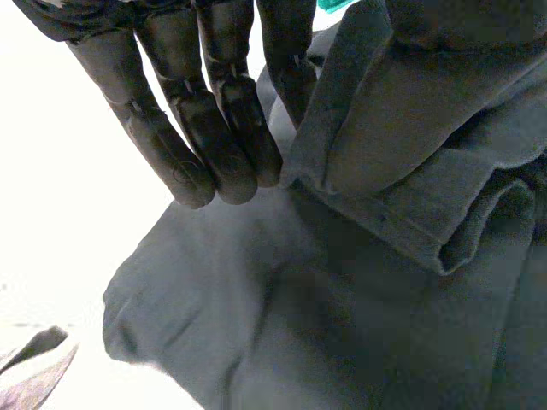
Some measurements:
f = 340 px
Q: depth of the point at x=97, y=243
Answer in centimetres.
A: 59.3 cm.
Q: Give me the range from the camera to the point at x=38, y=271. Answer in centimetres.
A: 54.1 cm from the camera.
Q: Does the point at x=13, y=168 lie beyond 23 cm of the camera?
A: yes
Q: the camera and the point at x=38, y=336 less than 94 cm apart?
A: yes
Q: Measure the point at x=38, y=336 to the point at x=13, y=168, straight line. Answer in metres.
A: About 0.274 m.
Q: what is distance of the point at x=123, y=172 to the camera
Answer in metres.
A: I'd say 0.615 m.
